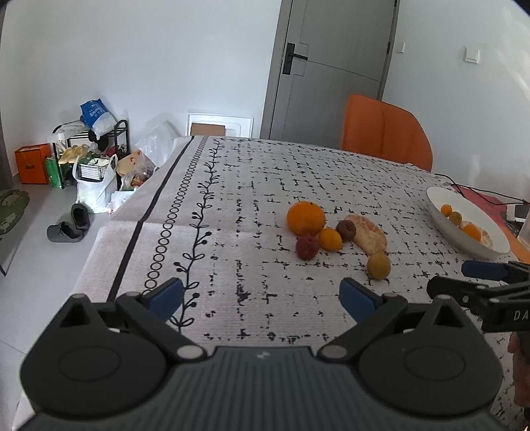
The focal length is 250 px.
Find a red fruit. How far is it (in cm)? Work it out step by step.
Position in the image: (307, 247)
Endpoints: (307, 235), (307, 260)
Size in the image = 260 − 235 = 25 px
True size ≈ 2.5 cm
Distance from the camera = focal length × true size ÷ size in the image = 250 × 2.5 ÷ 25 = 25.0 cm
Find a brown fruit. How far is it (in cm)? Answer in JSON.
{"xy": [345, 230], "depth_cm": 27.4}
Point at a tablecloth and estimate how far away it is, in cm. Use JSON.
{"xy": [252, 186], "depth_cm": 35.6}
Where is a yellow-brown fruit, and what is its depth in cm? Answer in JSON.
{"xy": [378, 265], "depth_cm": 22.9}
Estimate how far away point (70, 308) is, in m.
0.067
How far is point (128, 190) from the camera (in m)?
1.485
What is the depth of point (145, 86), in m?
1.429
